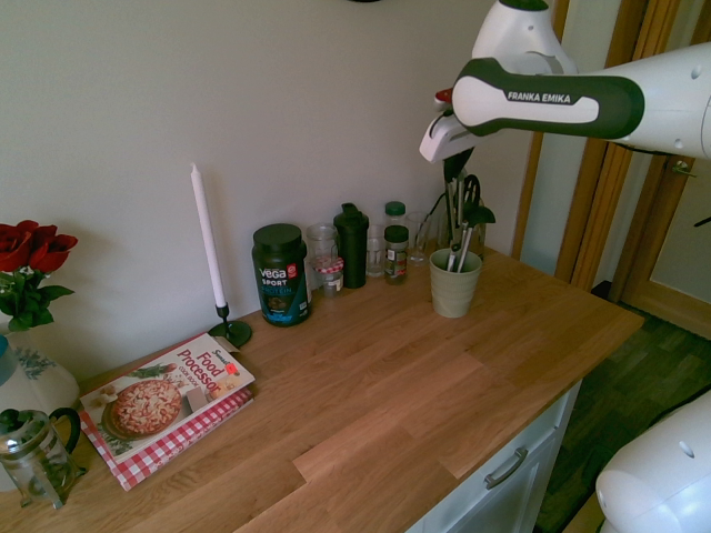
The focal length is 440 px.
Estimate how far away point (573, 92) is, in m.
0.47
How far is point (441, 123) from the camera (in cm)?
72.0
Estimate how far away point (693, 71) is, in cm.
40.7
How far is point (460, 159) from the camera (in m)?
0.84
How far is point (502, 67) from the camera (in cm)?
56.6
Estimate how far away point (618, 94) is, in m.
0.44
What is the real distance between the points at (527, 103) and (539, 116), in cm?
2.1
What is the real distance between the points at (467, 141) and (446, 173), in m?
0.11
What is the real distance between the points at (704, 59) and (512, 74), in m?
0.20
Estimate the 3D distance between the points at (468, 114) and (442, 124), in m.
0.14
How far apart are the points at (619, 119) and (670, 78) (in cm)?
5.2
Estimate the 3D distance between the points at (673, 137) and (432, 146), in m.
0.37
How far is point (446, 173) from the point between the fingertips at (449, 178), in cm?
1.6
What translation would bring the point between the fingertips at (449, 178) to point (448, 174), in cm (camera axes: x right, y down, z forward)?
-0.6, -0.3, -1.6
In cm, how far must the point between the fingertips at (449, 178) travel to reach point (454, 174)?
2.3
